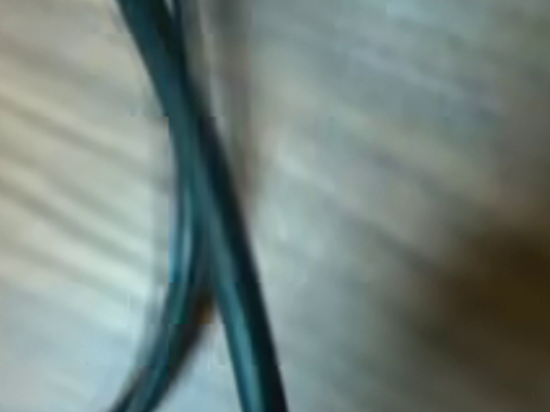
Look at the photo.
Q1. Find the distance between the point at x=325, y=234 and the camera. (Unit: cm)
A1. 10.4 centimeters.

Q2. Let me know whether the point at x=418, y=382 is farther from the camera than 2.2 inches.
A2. Yes.

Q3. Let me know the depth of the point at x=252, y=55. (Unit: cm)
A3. 9.9 centimeters.

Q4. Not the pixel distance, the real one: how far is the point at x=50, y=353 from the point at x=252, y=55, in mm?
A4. 55 millimeters.

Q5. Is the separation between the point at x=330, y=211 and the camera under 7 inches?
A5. Yes.

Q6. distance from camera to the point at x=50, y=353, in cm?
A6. 12.4 centimeters.

